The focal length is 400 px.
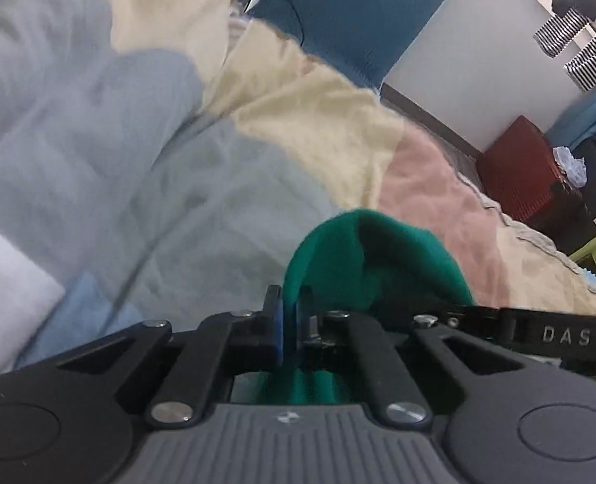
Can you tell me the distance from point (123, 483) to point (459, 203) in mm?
445

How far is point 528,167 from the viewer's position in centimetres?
179.7

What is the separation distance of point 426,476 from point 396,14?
994 mm

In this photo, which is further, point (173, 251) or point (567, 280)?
point (567, 280)

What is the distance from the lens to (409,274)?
0.18 meters

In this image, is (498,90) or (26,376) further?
(498,90)

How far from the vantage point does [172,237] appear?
0.741 ft

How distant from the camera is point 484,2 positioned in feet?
4.94

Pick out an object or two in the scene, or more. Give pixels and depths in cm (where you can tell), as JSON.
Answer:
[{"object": "green hoodie", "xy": [371, 257]}, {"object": "red box", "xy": [518, 166], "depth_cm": 187.3}, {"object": "patchwork quilt", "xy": [131, 123], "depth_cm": 19.3}]

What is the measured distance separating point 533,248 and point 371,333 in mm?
515

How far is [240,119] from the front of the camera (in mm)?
304

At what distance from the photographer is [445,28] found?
5.444 ft

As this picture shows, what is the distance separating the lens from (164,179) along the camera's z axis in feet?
0.78

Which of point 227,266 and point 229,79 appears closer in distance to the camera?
point 227,266

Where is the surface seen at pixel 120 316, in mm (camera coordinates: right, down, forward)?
(-90, 39, 188)

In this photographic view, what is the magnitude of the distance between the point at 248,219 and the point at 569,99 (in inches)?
93.45

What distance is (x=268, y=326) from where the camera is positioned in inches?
4.06

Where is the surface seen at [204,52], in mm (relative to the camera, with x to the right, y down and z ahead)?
(-71, -142, 272)
